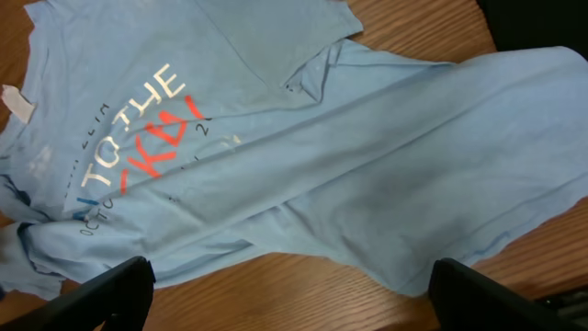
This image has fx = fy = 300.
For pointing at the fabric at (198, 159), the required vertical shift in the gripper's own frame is down.
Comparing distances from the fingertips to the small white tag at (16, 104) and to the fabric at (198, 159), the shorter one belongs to the fabric.
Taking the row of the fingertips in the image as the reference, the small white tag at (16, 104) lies above it.
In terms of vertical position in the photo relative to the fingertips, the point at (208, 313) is further down.
